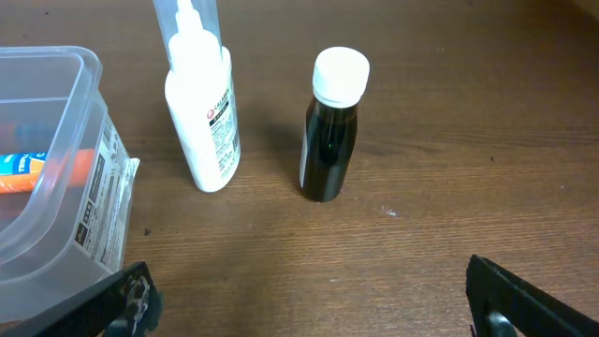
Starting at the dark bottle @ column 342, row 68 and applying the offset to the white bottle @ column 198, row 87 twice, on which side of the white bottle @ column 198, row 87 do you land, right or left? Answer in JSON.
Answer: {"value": "left"}
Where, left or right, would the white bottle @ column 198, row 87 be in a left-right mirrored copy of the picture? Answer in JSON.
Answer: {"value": "right"}
